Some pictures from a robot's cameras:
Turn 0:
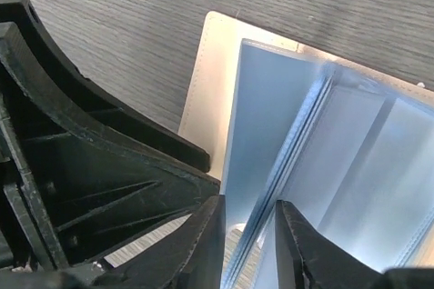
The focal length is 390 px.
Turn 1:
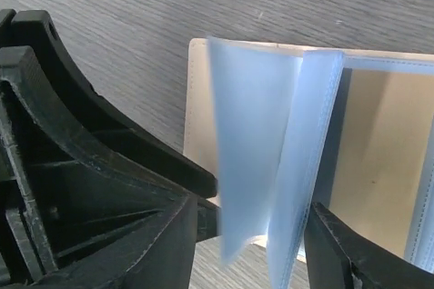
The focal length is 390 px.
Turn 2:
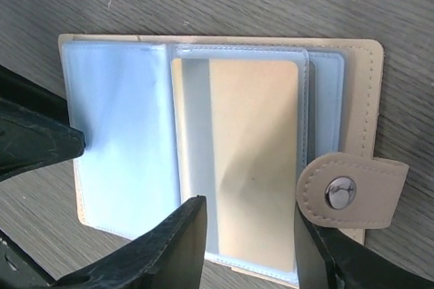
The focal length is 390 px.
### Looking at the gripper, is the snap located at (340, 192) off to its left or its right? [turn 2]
right

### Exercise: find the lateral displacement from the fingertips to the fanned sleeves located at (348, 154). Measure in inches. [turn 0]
1.7 right

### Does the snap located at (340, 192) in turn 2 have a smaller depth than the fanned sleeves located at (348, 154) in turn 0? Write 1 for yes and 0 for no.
1

